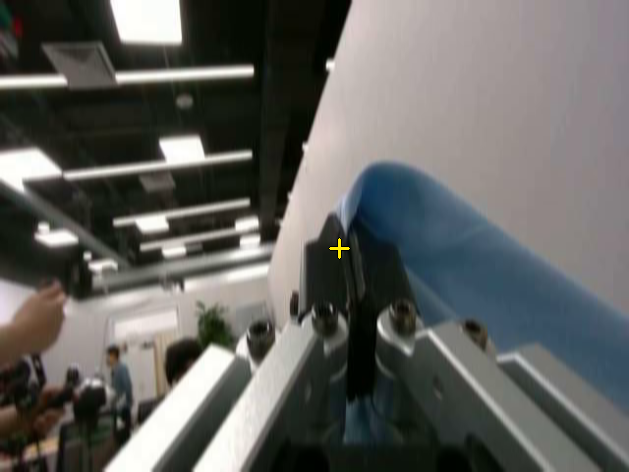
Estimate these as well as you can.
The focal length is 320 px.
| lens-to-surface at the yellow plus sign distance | 5 inches. |
